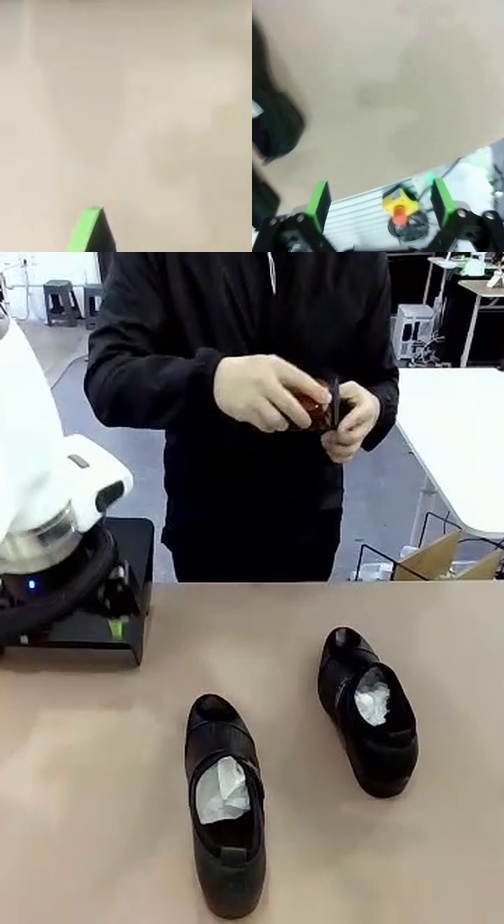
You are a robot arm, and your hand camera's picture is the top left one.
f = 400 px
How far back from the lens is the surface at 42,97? Depth: 38.4 cm.
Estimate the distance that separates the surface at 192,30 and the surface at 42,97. They're about 15.7 cm apart.
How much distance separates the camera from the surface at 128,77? That's 35.8 cm.
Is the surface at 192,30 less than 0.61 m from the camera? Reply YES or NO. YES
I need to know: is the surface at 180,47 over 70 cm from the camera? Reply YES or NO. NO
